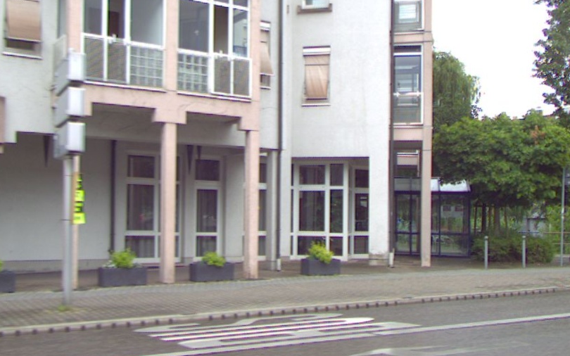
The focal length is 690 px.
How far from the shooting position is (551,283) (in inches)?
670

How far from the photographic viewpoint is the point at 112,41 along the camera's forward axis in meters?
14.7

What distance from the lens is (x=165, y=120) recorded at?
50.6 feet

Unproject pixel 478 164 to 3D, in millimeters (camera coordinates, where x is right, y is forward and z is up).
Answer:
(6107, 22618, 405)

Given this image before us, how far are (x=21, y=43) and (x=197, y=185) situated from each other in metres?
6.73

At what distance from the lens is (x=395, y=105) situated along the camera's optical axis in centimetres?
2143

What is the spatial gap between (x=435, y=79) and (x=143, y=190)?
3435 centimetres

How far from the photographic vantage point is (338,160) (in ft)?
70.9

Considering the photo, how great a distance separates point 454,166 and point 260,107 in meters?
7.92

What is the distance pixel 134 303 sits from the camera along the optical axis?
1215 cm

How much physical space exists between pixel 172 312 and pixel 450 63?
128 ft

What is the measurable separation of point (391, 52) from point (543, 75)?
53.9 ft

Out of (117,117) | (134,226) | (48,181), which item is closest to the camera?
(117,117)

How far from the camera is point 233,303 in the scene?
493 inches

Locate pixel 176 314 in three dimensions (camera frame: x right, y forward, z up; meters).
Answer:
(-1.82, 11.41, -2.20)

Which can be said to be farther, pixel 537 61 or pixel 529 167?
pixel 537 61

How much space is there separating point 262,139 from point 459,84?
3256 centimetres

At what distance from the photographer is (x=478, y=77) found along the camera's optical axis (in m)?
49.4

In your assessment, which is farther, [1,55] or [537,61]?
[537,61]

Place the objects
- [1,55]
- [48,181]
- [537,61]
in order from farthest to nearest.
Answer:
[537,61], [48,181], [1,55]

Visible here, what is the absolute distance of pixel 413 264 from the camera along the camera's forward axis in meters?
19.9

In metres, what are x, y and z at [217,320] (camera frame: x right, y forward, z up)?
(-1.12, 11.22, -2.24)

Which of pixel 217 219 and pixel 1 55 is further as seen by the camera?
pixel 217 219
